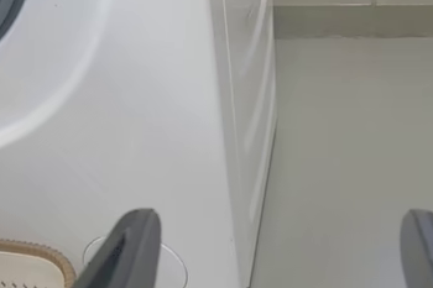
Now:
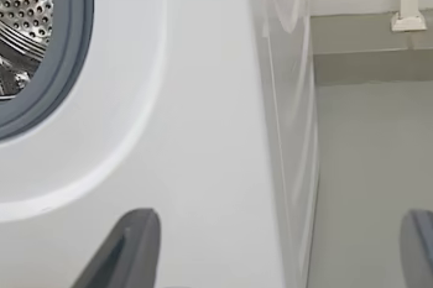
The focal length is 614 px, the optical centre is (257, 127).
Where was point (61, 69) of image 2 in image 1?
[1, 1]
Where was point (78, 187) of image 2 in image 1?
[21, 127]
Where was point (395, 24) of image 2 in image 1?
out of view
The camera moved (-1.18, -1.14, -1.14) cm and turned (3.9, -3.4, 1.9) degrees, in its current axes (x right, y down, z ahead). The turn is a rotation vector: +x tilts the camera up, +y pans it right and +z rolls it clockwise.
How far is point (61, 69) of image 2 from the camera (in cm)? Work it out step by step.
Same point in image 1: (1, 1)
Lens distortion: small
With the camera's turn undone = (1, 1) rotated by (-3.9, 3.4, -1.9) degrees = (42, 54)
Parallax in x = 42 - 61 = -19 px
Pixels from centre = 42 - 257 = -215 px
Depth = (focal length * move right - pixels from centre * move ahead) / parallax = (614 * (-1.18) - (-215) * (-1.14)) / (-19) = (-724.52 - 245.1) / (-19) = -969.62 / (-19) = 51.0 cm
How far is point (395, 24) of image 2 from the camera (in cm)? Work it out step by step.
Same point in image 1: out of view, so can't triangulate
Depth: about 130.6 cm
